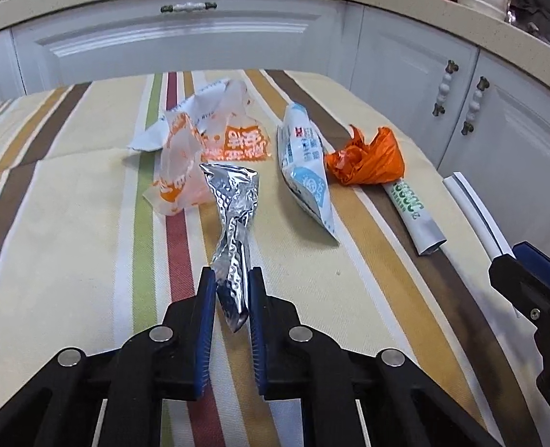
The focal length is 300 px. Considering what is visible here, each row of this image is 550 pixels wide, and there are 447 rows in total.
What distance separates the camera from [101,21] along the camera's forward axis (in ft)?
1.396

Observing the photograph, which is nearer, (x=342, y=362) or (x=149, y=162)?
(x=342, y=362)

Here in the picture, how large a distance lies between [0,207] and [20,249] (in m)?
0.061

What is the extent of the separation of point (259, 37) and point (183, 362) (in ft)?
2.347

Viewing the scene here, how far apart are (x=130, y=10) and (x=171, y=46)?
126 millimetres

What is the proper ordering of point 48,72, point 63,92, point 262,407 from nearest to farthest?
1. point 262,407
2. point 63,92
3. point 48,72

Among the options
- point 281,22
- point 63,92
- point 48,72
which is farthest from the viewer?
point 281,22

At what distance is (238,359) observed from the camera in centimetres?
12.2

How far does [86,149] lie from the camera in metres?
0.219

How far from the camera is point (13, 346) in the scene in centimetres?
9.8

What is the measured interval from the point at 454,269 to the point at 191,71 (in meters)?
0.397

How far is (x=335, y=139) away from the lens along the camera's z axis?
0.266 meters

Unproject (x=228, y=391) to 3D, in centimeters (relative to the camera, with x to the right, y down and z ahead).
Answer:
(-1.7, 7.1, 11.1)

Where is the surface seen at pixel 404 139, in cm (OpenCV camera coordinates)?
(14.1, -8.6, 29.2)

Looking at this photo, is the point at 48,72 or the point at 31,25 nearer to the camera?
the point at 31,25

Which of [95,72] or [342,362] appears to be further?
[95,72]

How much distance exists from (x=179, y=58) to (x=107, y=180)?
1.657 feet

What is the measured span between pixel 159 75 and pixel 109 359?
0.401 metres

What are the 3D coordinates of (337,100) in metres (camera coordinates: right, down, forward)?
(0.081, -0.149, 0.343)

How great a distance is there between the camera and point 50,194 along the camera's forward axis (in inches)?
6.86

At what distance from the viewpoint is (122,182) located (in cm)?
19.4

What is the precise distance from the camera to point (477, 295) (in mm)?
158

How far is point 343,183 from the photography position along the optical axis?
0.706 ft
